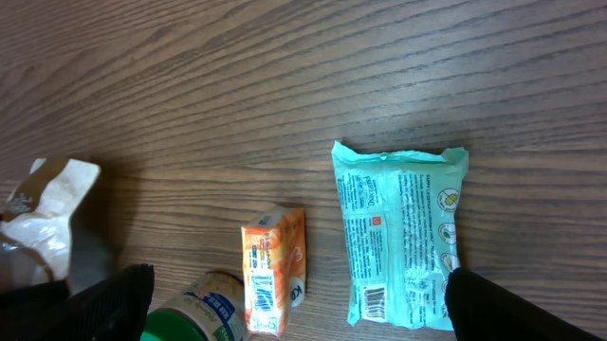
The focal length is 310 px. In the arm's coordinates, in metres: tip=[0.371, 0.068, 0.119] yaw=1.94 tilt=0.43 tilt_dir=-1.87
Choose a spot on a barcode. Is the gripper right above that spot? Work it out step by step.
Barcode: pixel (374, 294)
Going straight down, the gripper lands at: (357, 200)
Gap right in the image ≈ 0.013 m
Gap up in the image ≈ -0.062 m
Image right, in the arm's axes = (cos(yaw), sin(yaw)) = (cos(1.94), sin(1.94)) = (-0.361, 0.933)
Image up, in the arm's axes = (-sin(yaw), cos(yaw)) = (-0.933, -0.361)
Move = gap right * image right + gap up * image up = 0.013 * (-0.361, 0.933) + (-0.062) * (-0.933, -0.361) = (0.053, 0.035) m
Target = tip + move = (0.371, 0.068) + (0.053, 0.035) = (0.424, 0.103) m
Length of the move = sqrt(0.053^2 + 0.035^2) = 0.064 m
Lined up (within 0.02 m)? 0.064 >= 0.02, so no
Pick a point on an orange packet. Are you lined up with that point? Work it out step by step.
Orange packet: pixel (275, 231)
Going straight down, the gripper lands at: (357, 200)
Gap right in the image ≈ -0.045 m
Gap up in the image ≈ -0.018 m
Image right, in the arm's axes = (cos(yaw), sin(yaw)) = (cos(1.94), sin(1.94)) = (-0.361, 0.933)
Image up, in the arm's axes = (-sin(yaw), cos(yaw)) = (-0.933, -0.361)
Move = gap right * image right + gap up * image up = -0.045 * (-0.361, 0.933) + (-0.018) * (-0.933, -0.361) = (0.033, -0.035) m
Target = tip + move = (0.371, 0.068) + (0.033, -0.035) = (0.404, 0.033) m
Length of the move = sqrt(0.033^2 + (-0.035)^2) = 0.048 m
Lined up (within 0.02 m)? 0.048 >= 0.02, so no
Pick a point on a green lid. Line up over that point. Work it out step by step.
Green lid: pixel (172, 323)
Going straight down, the gripper lands at: (357, 200)
Gap right in the image ≈ -0.112 m
Gap up in the image ≈ -0.083 m
Image right, in the arm's axes = (cos(yaw), sin(yaw)) = (cos(1.94), sin(1.94)) = (-0.361, 0.933)
Image up, in the arm's axes = (-sin(yaw), cos(yaw)) = (-0.933, -0.361)
Move = gap right * image right + gap up * image up = -0.112 * (-0.361, 0.933) + (-0.083) * (-0.933, -0.361) = (0.118, -0.075) m
Target = tip + move = (0.371, 0.068) + (0.118, -0.075) = (0.489, -0.007) m
Length of the move = sqrt(0.118^2 + (-0.075)^2) = 0.140 m
Lined up before the move (within 0.02 m)? 0.140 >= 0.02, so no
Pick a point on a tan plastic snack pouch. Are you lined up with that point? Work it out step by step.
Tan plastic snack pouch: pixel (45, 199)
Going straight down, the gripper lands at: (357, 200)
Gap right in the image ≈ -0.253 m
Gap up in the image ≈ -0.017 m
Image right, in the arm's axes = (cos(yaw), sin(yaw)) = (cos(1.94), sin(1.94)) = (-0.361, 0.933)
Image up, in the arm's axes = (-sin(yaw), cos(yaw)) = (-0.933, -0.361)
Move = gap right * image right + gap up * image up = -0.253 * (-0.361, 0.933) + (-0.017) * (-0.933, -0.361) = (0.107, -0.230) m
Target = tip + move = (0.371, 0.068) + (0.107, -0.230) = (0.478, -0.162) m
Length of the move = sqrt(0.107^2 + (-0.230)^2) = 0.254 m
Lined up (within 0.02 m)? 0.254 >= 0.02, so no
